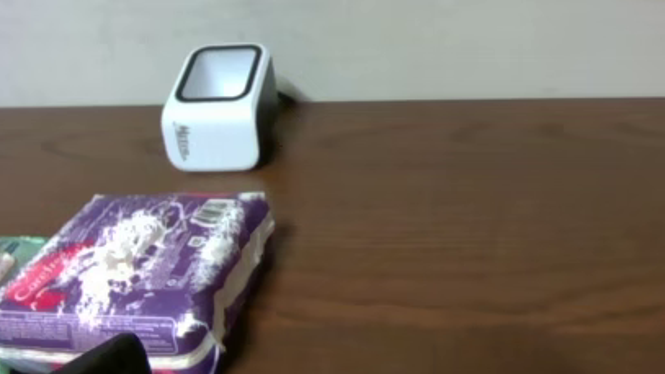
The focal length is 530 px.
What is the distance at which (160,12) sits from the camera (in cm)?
61.6

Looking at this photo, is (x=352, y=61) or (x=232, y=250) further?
(x=352, y=61)

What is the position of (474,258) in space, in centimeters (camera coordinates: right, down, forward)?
(10.1, 5.1, 36.5)

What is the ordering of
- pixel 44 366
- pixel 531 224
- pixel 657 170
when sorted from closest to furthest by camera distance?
pixel 44 366 < pixel 531 224 < pixel 657 170

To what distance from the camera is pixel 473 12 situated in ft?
1.775

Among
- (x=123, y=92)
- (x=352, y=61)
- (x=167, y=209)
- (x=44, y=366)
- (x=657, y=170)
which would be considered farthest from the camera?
(x=123, y=92)

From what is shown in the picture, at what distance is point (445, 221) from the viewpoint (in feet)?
1.330

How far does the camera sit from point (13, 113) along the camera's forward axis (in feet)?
2.302

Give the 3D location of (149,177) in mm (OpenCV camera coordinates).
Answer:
(-170, -10, 525)

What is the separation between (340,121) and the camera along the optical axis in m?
0.583

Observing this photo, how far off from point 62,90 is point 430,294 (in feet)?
1.850

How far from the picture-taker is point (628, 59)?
1.743 ft

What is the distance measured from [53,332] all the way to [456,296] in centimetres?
22.7

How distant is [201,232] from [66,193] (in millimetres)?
245

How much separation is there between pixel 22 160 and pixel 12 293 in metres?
0.319

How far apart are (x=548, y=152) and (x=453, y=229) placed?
0.148 meters

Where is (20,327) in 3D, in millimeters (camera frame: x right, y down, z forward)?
(-160, 73, 298)

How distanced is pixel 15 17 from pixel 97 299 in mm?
505

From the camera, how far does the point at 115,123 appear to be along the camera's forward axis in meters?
0.643

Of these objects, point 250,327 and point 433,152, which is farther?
point 433,152

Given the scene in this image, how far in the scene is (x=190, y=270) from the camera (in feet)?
1.000

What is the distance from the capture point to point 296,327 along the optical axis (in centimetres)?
33.4

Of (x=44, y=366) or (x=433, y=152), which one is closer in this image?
(x=44, y=366)
